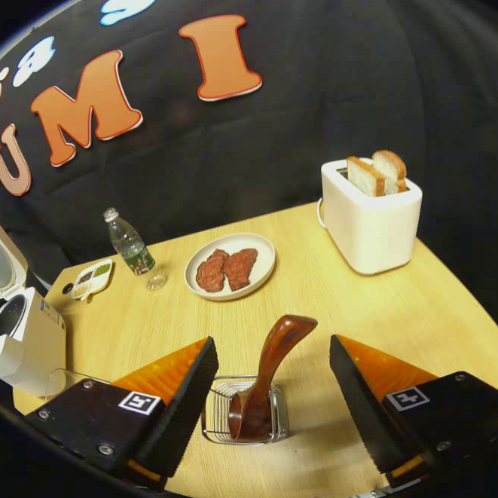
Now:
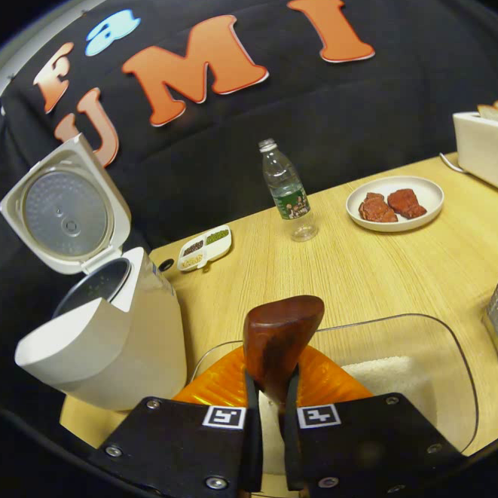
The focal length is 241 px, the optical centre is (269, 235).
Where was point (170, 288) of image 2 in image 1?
[57, 318]
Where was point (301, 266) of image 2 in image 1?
[142, 315]
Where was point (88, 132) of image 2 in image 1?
[9, 162]
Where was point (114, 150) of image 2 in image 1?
[28, 182]
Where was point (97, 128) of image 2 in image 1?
[15, 160]
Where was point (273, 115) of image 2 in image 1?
[152, 158]
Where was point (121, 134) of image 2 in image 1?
[31, 168]
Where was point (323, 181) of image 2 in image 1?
[199, 221]
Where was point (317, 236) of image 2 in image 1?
[163, 287]
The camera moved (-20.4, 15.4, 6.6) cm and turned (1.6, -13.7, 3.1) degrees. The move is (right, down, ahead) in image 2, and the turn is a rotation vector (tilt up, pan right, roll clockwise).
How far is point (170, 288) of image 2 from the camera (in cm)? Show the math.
Same point in image 1: (57, 318)
Lens distortion: too large to triangulate
Estimated depth: about 37.4 cm
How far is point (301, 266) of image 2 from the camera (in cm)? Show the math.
Same point in image 1: (142, 315)
Lens distortion: too large to triangulate
Estimated depth: about 40.4 cm
